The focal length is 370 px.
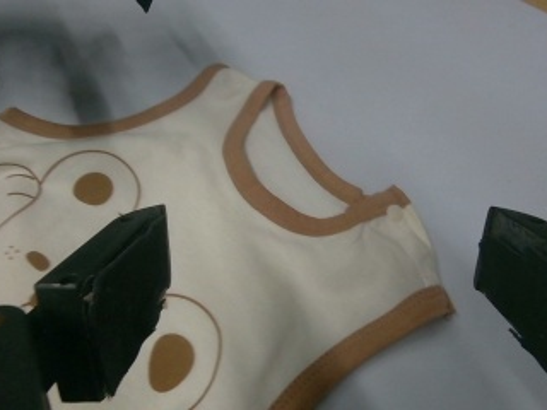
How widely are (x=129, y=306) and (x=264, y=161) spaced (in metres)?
0.153

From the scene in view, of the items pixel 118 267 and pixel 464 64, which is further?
pixel 464 64

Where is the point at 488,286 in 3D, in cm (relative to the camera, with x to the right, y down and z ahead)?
(5.2, 2.0, 8.8)

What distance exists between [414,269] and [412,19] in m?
0.219

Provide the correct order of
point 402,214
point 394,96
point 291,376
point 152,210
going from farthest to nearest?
1. point 394,96
2. point 402,214
3. point 291,376
4. point 152,210

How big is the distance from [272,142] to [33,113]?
17.6 cm

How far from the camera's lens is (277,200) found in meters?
0.201

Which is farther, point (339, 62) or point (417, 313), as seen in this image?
point (339, 62)

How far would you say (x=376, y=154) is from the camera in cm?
21.5

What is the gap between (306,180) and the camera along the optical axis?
0.208 metres

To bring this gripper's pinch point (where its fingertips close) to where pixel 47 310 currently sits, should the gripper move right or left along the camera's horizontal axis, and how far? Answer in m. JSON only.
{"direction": "left", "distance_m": 0.050}

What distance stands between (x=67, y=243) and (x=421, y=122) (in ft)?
0.705

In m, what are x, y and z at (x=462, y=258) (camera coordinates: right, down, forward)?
(0.090, 0.026, 0.174)

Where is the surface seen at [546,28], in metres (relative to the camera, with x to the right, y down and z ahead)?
(0.206, -0.134, 0.272)

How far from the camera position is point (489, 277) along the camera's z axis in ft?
0.288

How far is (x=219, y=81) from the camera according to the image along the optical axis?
264mm

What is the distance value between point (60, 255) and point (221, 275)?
0.285 ft

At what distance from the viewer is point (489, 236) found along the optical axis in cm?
8.8

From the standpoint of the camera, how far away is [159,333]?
166mm

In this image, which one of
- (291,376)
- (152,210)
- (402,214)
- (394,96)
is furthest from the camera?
(394,96)

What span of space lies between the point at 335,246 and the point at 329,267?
0.038 ft

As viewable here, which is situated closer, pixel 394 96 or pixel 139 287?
pixel 139 287

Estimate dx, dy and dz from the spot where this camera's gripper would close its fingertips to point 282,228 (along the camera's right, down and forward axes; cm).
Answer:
(-0.7, 0.3, 7.9)

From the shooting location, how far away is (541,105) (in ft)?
0.744

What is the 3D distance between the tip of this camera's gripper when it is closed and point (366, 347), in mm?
72

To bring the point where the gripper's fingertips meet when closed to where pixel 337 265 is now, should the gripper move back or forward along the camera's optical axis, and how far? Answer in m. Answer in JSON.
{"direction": "forward", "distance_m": 0.065}

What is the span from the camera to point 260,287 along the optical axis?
0.572 ft
